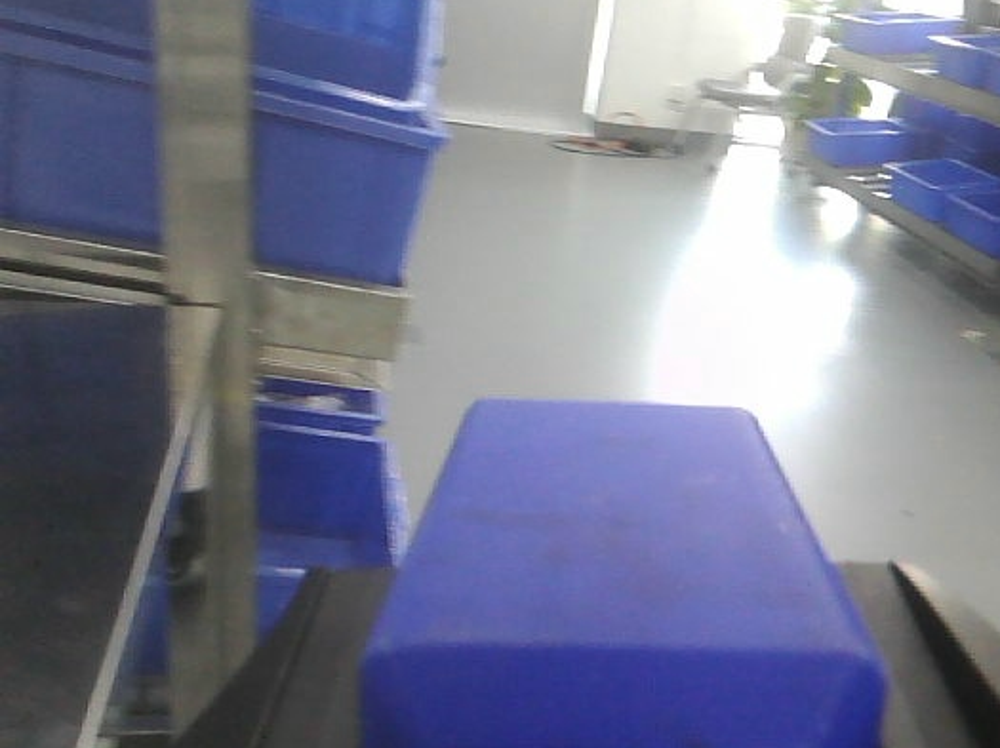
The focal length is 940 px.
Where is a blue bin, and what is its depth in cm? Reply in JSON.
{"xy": [623, 661], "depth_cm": 7.1}
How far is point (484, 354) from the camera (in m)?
2.558
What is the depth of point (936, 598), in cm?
9.9
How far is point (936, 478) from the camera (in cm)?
224.8
